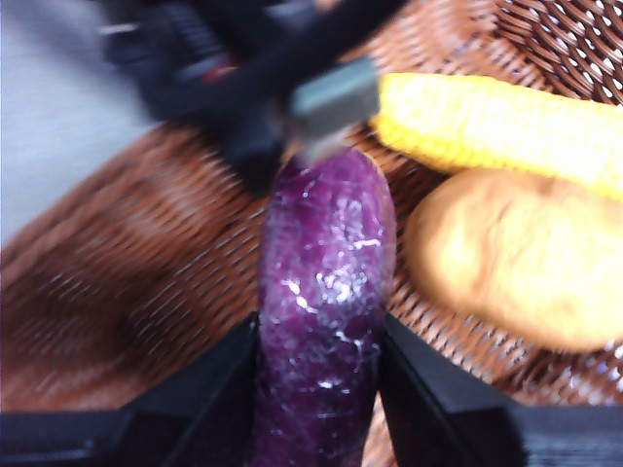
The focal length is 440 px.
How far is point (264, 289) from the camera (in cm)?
10.0
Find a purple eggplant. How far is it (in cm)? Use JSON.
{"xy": [326, 303], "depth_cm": 9.4}
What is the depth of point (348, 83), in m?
0.110
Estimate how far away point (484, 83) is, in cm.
19.0
